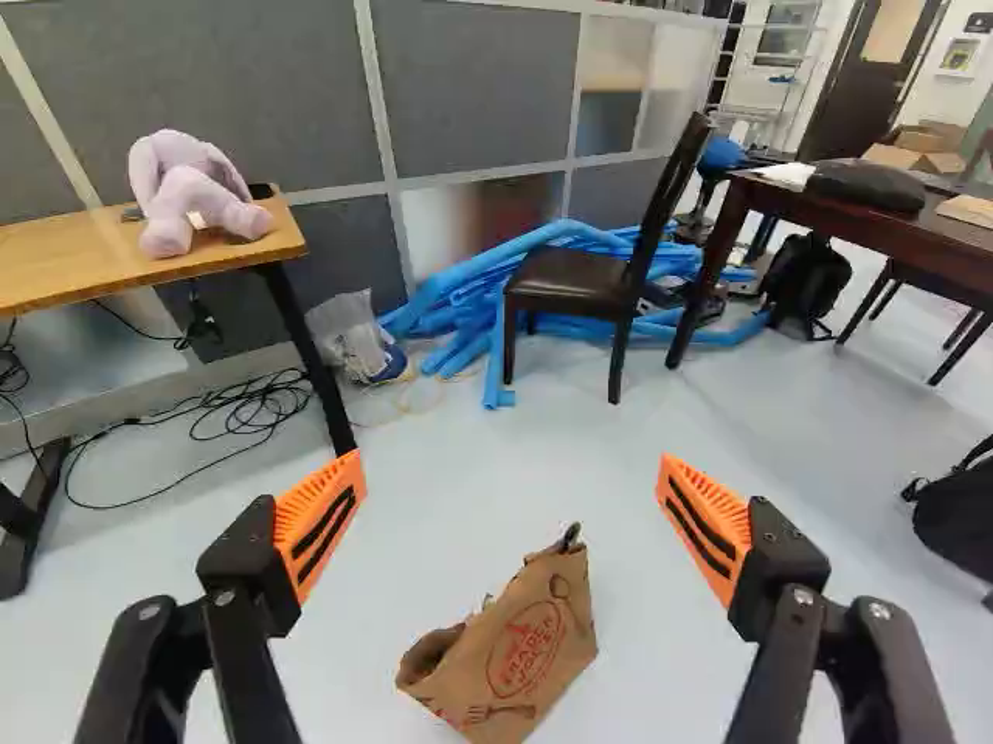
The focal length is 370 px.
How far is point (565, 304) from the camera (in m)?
1.237
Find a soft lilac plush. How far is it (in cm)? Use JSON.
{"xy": [196, 192], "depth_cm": 73.9}
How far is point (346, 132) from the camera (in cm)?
118.4
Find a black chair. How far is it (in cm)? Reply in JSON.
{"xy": [573, 281], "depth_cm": 127.5}
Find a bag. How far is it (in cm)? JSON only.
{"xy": [520, 661], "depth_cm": 69.3}
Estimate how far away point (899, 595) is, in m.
0.926
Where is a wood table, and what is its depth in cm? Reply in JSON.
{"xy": [92, 262], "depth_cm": 72.7}
